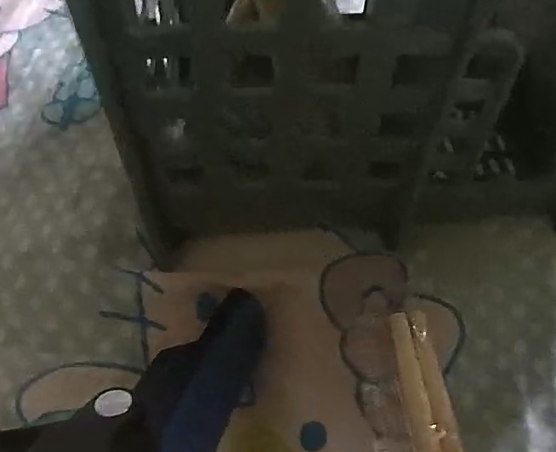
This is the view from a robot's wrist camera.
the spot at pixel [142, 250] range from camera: 12.4 centimeters
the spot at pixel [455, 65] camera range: 8.0 centimeters
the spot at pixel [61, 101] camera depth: 14.7 centimeters
